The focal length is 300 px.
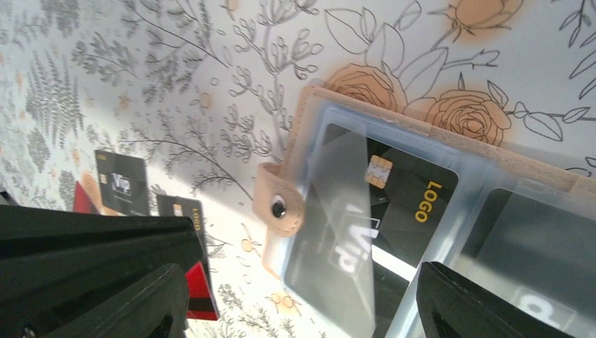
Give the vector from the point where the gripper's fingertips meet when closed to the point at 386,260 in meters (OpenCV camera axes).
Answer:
(0.033, 0.001, 0.023)

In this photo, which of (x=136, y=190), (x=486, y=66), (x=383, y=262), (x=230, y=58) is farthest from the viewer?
(x=136, y=190)

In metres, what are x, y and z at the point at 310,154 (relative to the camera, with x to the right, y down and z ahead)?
(0.005, -0.007, 0.130)

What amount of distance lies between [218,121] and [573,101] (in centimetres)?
15.6

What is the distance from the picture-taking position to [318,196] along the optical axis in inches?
5.20

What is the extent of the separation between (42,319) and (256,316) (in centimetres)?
11.2

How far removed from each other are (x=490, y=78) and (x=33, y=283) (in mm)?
160

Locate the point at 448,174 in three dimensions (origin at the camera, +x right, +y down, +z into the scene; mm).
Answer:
(50, 1, 100)

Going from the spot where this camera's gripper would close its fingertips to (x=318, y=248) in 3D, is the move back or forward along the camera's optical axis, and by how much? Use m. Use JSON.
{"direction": "forward", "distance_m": 0.042}

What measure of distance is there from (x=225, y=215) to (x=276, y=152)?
0.195 feet

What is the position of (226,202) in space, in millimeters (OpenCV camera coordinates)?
(-44, 19, 184)

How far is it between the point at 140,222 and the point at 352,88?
106 mm

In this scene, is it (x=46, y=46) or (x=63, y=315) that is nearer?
(x=63, y=315)

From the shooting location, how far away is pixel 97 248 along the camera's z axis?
0.358ft

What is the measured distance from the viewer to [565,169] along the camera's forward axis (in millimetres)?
92

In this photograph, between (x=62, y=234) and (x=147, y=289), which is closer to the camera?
(x=147, y=289)

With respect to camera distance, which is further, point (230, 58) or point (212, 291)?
point (212, 291)

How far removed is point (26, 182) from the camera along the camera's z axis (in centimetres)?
41.8

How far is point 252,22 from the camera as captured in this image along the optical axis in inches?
5.88

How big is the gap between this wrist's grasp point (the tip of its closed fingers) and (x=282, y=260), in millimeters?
74

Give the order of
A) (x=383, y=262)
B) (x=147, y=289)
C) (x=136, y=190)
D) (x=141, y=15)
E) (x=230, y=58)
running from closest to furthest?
1. (x=147, y=289)
2. (x=383, y=262)
3. (x=230, y=58)
4. (x=141, y=15)
5. (x=136, y=190)

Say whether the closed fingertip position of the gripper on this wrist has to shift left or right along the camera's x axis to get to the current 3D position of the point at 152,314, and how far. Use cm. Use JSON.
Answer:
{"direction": "left", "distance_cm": 4.1}

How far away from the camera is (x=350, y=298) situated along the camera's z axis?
0.13 meters

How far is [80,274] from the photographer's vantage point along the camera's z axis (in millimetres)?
102

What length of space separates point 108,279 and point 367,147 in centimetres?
10.9

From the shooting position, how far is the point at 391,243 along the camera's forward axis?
11.6 centimetres

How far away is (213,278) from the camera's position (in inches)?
8.13
